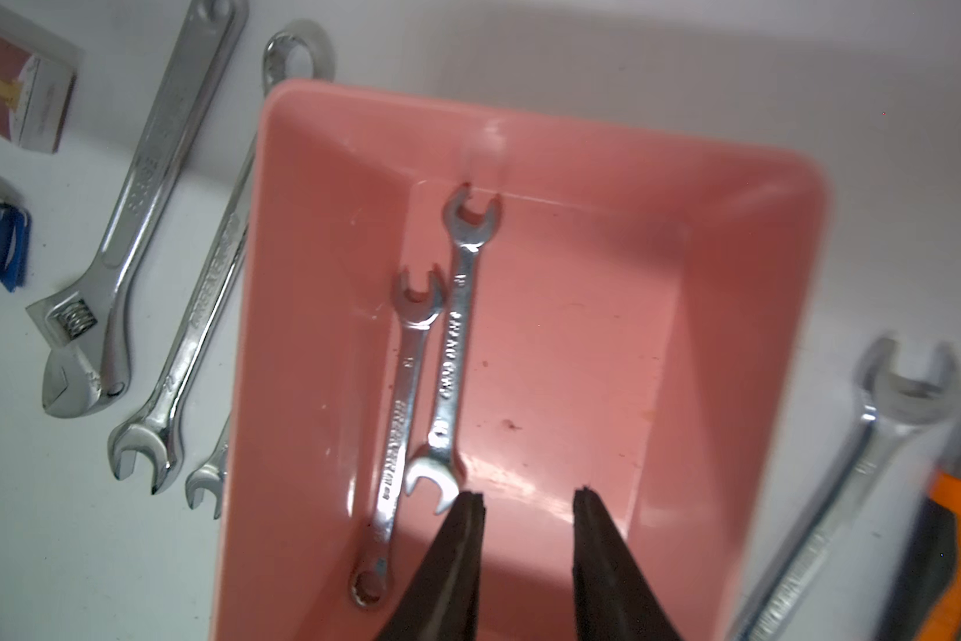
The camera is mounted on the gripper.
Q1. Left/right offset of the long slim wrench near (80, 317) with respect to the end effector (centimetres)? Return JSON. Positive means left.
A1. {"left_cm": 25}

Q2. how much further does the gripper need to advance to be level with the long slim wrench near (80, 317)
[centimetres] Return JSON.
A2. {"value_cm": 13}

